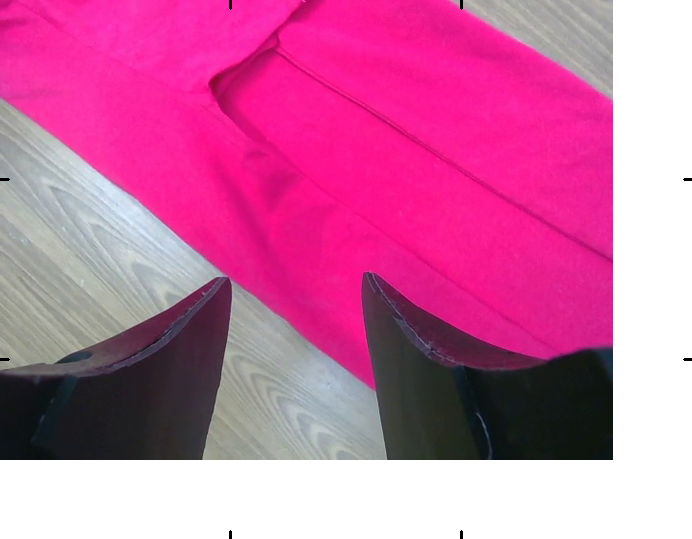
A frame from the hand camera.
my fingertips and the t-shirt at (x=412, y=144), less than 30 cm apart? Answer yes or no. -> Yes
